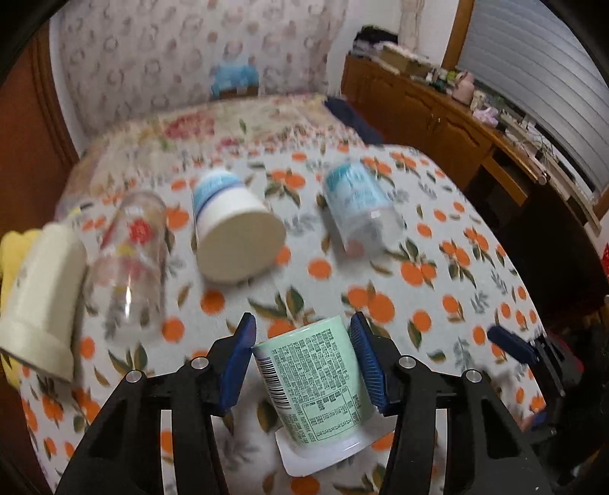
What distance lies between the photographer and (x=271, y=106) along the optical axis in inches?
40.25

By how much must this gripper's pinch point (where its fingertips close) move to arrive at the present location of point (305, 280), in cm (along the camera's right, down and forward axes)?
(0.1, -1.6, 6.9)

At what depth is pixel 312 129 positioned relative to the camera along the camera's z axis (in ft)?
2.930

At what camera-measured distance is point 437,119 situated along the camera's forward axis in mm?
1042

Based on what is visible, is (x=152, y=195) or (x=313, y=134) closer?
(x=152, y=195)

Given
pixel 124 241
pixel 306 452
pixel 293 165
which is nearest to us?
pixel 306 452

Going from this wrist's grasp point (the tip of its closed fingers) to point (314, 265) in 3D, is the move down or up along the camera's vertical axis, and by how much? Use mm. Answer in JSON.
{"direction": "up", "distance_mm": 29}

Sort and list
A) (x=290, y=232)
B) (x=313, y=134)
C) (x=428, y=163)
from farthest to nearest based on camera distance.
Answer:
(x=313, y=134) → (x=428, y=163) → (x=290, y=232)

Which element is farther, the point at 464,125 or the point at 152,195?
the point at 464,125

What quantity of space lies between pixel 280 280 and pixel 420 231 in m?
0.173

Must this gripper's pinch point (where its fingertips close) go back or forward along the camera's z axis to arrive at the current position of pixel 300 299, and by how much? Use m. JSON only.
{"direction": "forward", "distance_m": 0.060}

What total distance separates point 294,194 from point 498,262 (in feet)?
0.959

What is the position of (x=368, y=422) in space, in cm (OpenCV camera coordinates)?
(2.9, 7.5, 8.5)

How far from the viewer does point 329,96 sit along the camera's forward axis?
116.8 centimetres

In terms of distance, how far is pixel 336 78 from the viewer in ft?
5.491

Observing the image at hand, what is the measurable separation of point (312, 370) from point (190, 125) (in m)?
1.156

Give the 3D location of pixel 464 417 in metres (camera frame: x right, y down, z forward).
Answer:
(0.050, 0.049, 0.047)

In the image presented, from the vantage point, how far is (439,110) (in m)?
1.004

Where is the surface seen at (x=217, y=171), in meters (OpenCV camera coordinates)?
(-0.079, -0.080, 0.195)

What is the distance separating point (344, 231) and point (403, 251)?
7.9 centimetres

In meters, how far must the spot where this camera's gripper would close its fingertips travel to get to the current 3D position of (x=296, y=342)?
0.042

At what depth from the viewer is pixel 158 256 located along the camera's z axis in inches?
6.52

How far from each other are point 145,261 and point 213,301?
65 mm

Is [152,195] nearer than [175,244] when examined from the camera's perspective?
Yes

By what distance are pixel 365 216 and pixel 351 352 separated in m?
0.115

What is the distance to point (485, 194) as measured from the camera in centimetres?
108.8

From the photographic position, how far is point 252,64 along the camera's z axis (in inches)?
53.11
